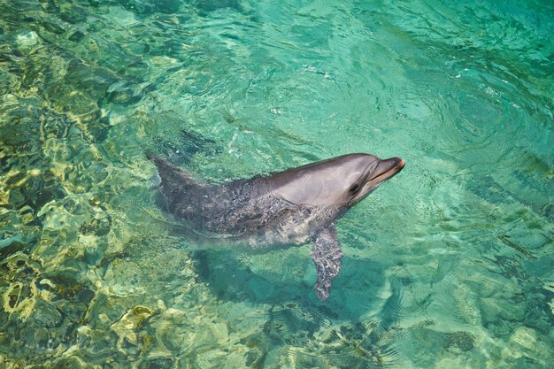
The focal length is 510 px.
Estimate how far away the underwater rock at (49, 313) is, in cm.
523.0
